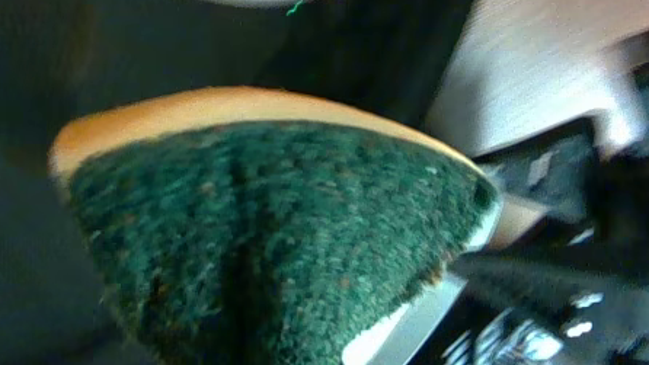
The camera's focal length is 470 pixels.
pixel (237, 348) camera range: 6.0 cm.
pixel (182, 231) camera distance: 5.9 cm.
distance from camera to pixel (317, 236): 6.3 cm.
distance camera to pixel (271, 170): 6.2 cm.
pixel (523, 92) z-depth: 32.3 cm.
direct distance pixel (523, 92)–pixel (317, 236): 29.8 cm.
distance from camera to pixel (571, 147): 27.1 cm.
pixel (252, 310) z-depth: 6.0 cm.
